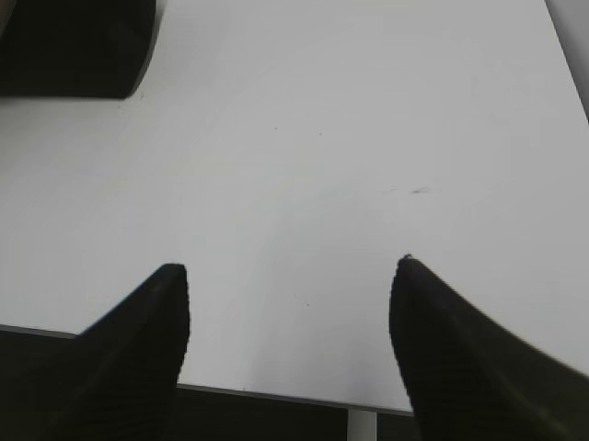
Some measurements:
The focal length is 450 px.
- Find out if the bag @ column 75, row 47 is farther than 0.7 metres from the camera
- no
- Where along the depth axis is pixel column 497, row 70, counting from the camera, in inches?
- Its depth is about 18.1 inches.
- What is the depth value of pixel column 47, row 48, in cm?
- Depth: 39.3 centimetres.
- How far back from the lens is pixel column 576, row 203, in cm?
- It's roughly 38.0 centimetres from the lens.
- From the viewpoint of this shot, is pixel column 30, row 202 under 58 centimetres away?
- yes
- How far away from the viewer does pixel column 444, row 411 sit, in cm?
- Approximately 8.7 centimetres.
